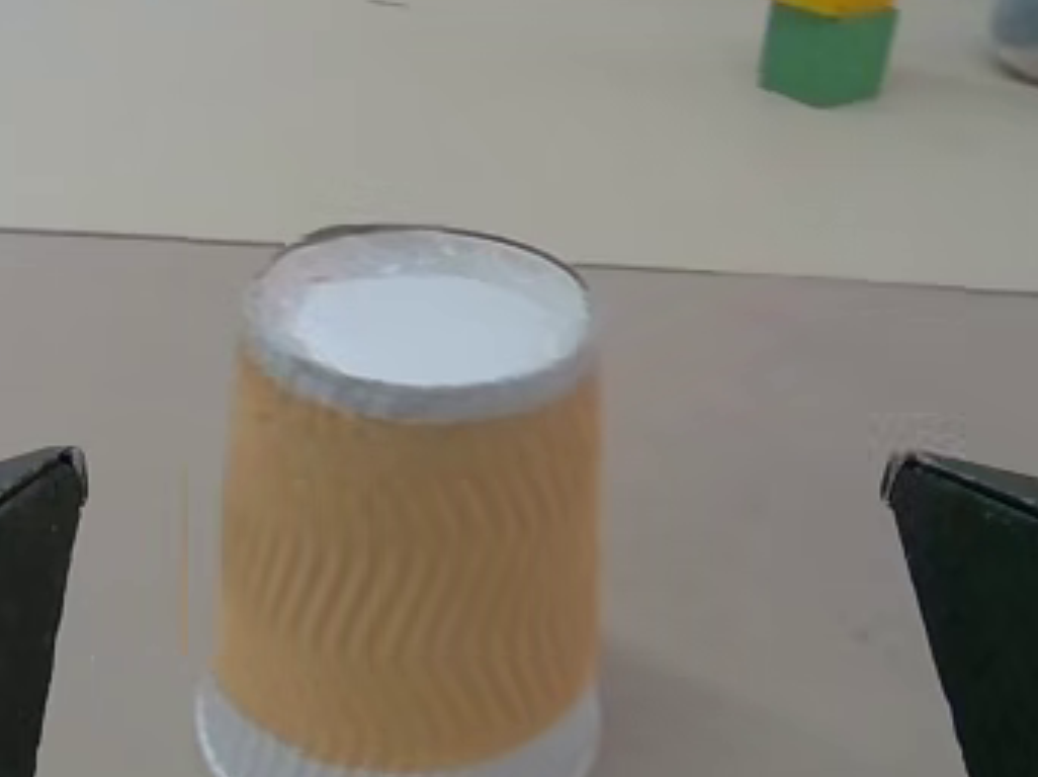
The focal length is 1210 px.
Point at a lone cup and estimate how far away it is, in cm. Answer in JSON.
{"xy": [411, 550], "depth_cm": 16.8}
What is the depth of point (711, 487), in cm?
27.6
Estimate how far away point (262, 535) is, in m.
0.179
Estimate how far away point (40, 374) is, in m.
0.316
